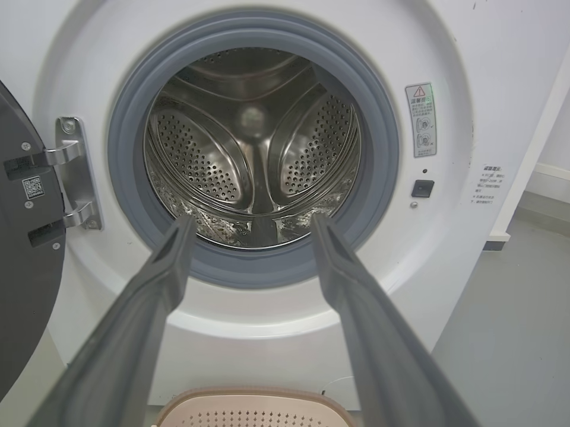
What is the distance between the camera and pixel (175, 129) in centimeters? Leave out the unit.
Answer:
68.9
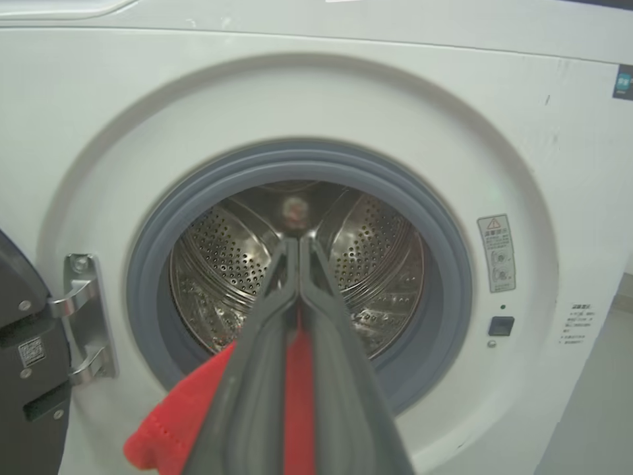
What is the distance between the camera and pixel (316, 51) in centimeters? Leave out the unit.
Answer:
22.0
